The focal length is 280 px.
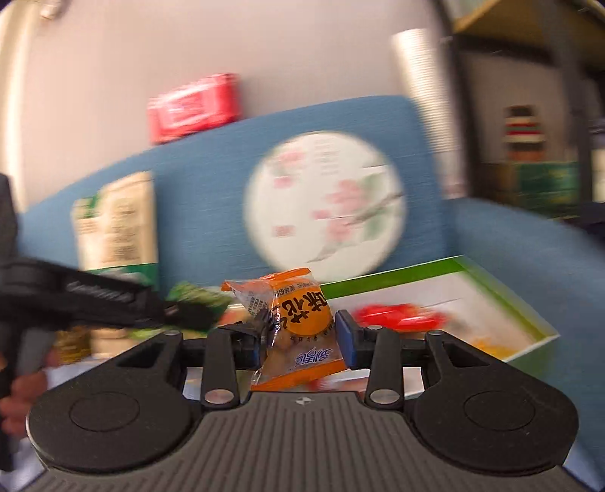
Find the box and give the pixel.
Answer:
[503,291]

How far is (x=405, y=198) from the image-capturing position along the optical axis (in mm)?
352

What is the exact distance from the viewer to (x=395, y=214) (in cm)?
32.2

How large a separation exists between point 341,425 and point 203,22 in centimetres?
62.7

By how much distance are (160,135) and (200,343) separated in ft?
1.467

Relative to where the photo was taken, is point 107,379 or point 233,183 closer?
point 107,379

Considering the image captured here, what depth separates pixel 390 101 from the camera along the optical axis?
360mm

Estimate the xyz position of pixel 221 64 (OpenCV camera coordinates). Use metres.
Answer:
(-0.157, -0.340, 0.415)

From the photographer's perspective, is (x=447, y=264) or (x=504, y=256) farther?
(x=447, y=264)

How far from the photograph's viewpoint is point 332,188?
13.14 inches

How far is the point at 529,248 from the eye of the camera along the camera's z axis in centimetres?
19.9

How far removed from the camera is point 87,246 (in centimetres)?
35.4

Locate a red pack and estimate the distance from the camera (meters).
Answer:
(193,106), 0.388 meters

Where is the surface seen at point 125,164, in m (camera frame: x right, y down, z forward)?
(-0.315, -0.149, 0.397)

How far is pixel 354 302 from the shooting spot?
345 millimetres

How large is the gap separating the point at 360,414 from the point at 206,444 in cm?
3.2

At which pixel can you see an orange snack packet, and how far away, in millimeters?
(299,322), 130 millimeters

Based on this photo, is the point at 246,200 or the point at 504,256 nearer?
the point at 504,256

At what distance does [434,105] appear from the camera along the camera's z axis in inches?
14.46

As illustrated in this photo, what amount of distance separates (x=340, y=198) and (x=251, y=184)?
116 mm
